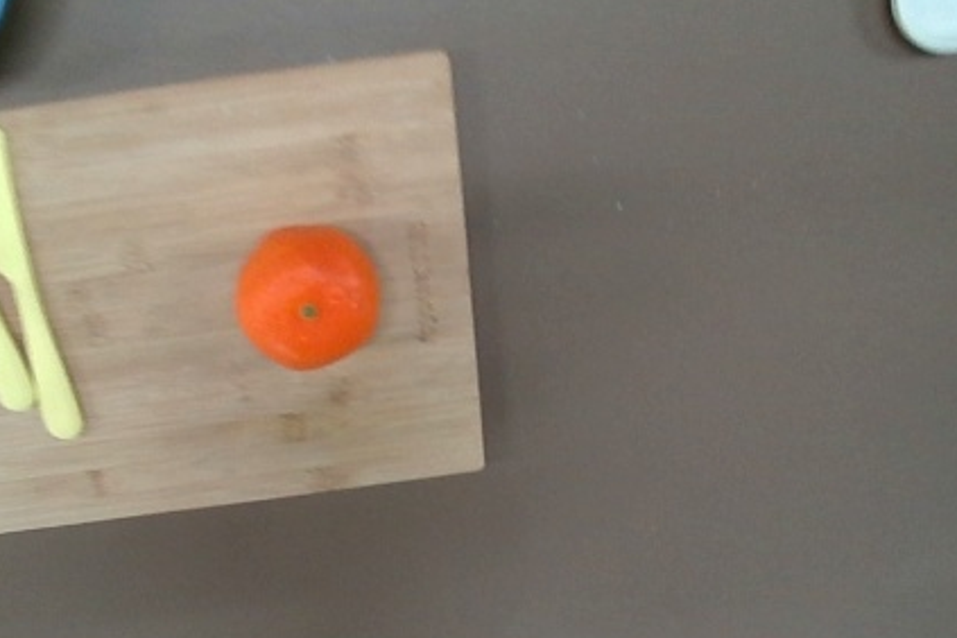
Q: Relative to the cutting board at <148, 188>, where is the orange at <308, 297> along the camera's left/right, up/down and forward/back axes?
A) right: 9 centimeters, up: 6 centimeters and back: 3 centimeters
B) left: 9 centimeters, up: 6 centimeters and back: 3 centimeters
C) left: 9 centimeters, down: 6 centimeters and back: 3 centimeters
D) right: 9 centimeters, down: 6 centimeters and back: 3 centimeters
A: D
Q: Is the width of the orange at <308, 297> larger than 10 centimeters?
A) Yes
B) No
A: B
